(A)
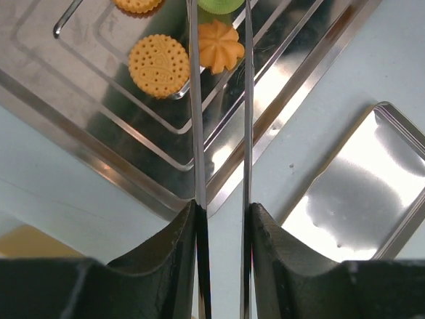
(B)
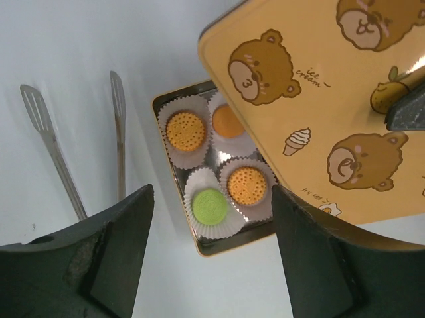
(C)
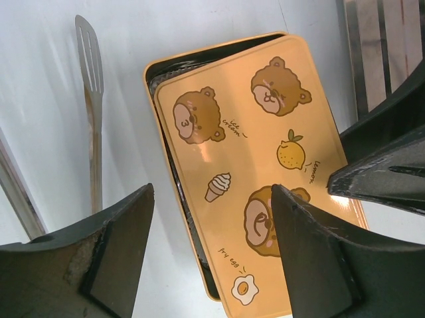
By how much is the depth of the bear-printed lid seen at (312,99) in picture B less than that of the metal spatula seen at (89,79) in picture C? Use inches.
2.7 inches
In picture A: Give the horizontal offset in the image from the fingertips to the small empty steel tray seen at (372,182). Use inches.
5.7 inches to the right
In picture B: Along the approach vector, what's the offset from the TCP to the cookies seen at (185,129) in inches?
Approx. 6.1 inches
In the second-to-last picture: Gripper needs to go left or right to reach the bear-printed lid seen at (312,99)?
Right
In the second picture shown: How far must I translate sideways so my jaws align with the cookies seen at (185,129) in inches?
1.3 inches to the left
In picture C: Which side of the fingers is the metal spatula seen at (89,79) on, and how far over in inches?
4.1 inches to the left
